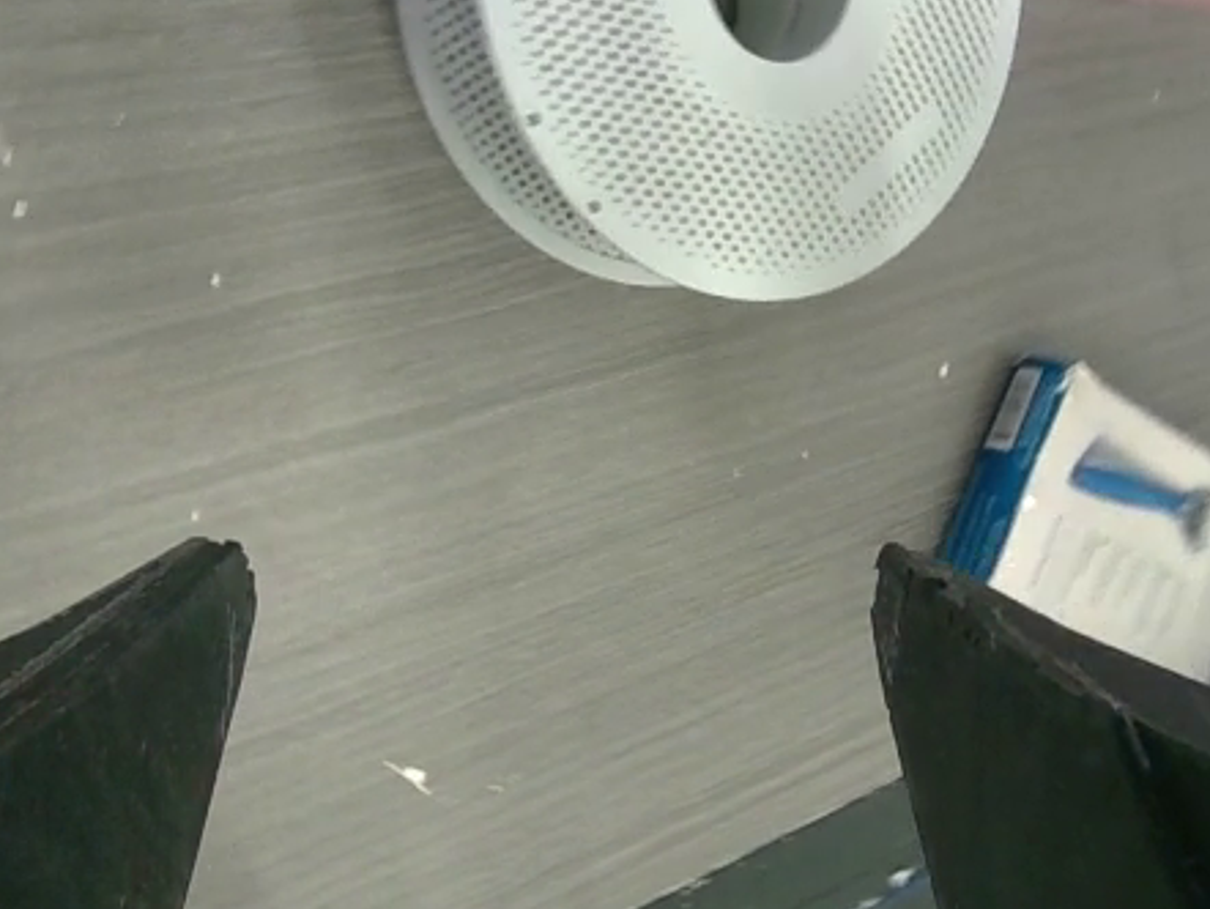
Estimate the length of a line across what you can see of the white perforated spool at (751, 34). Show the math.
Actual size ≈ 20.3 cm
Opposite edges: (406, 34), (1014, 34)
Apparent size = 1014 - 406 = 608 px
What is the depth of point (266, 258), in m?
0.330
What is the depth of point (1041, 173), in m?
0.474
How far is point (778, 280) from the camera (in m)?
0.337
